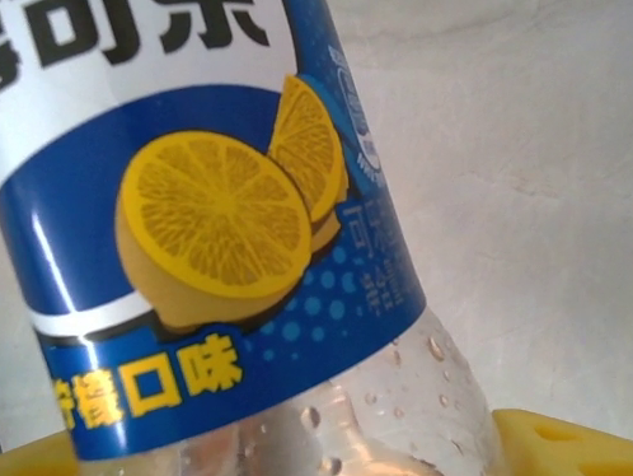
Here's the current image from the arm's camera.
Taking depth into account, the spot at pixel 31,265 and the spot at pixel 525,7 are 8.0 inches apart.
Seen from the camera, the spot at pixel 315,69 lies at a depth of 2.7 inches.
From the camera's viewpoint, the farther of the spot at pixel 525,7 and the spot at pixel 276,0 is the spot at pixel 525,7.
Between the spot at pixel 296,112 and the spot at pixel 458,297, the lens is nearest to the spot at pixel 296,112.
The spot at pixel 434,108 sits 8.3 inches from the camera.
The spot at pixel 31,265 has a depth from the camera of 2.4 inches.
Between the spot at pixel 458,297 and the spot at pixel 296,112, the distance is 5.5 inches.
